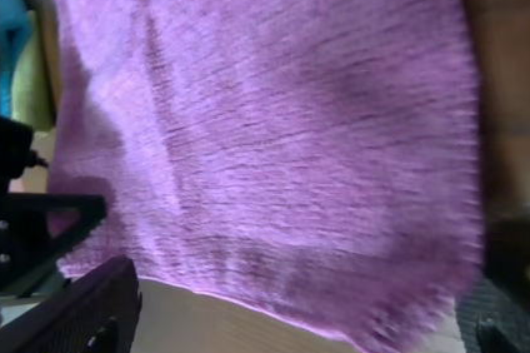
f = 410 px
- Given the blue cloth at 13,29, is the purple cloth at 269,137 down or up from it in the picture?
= down
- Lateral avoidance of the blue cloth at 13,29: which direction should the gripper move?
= right
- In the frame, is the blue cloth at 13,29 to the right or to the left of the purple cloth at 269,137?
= left
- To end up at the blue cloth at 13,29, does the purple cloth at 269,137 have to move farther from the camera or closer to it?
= farther
